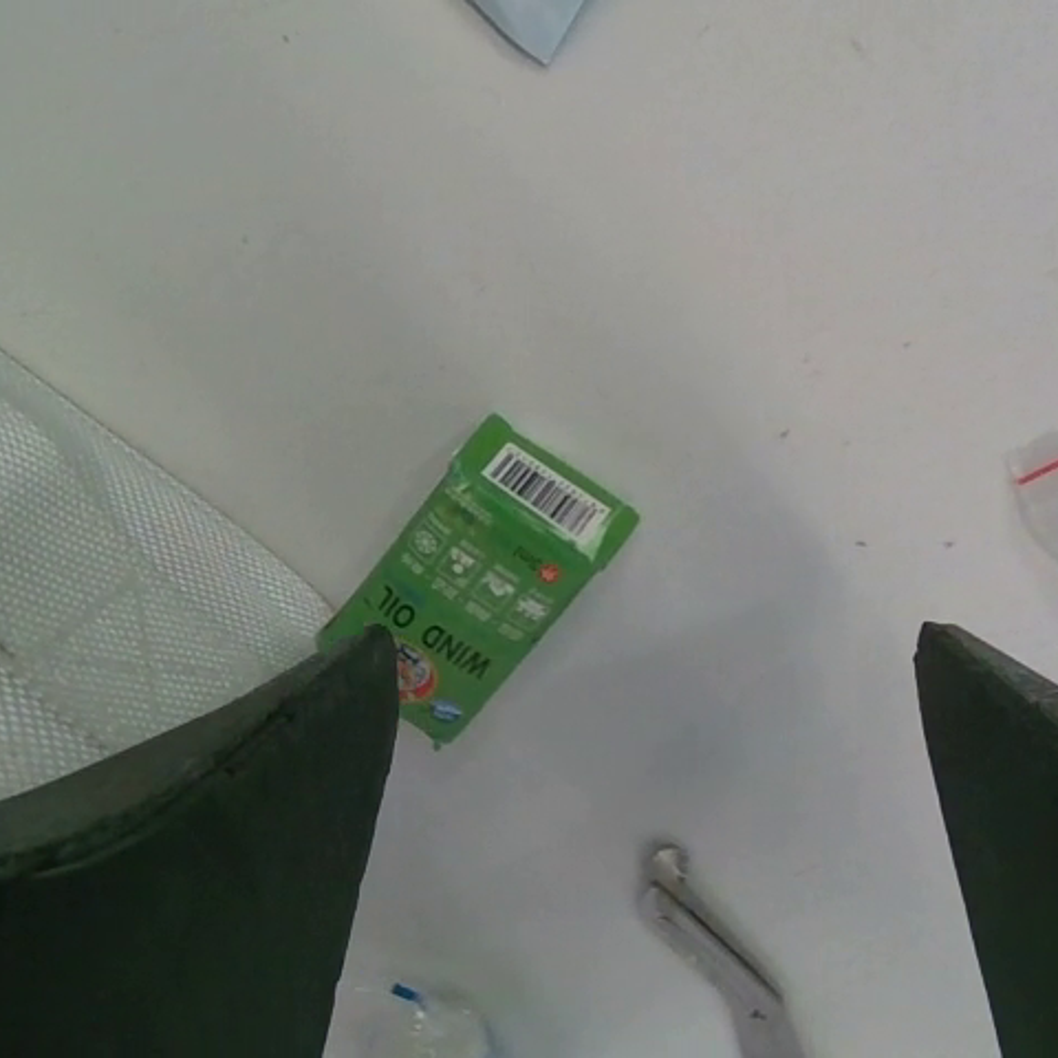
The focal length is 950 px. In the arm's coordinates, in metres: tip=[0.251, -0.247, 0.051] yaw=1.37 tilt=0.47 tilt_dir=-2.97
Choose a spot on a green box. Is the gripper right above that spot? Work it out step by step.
Green box: at (516, 530)
Spot straight below the gripper: (696, 539)
Offset right in the picture ≈ -0.028 m
Offset up in the picture ≈ 0.010 m
Picture right, in the arm's axes = (cos(yaw), sin(yaw)) = (cos(1.37), sin(1.37)) = (0.199, 0.980)
Picture up, in the arm's axes = (-sin(yaw), cos(yaw)) = (-0.980, 0.199)
Move = offset right × picture right + offset up × picture up = -0.028 × (0.199, 0.980) + 0.010 × (-0.980, 0.199) = (-0.015, -0.025) m
New position = tip + move = (0.251, -0.247) + (-0.015, -0.025) = (0.236, -0.272) m
Distance to move = √((-0.015)² + (-0.025)²) = 0.029 m
Lined up (within 0.02 m)? 0.029 ≥ 0.02, so no
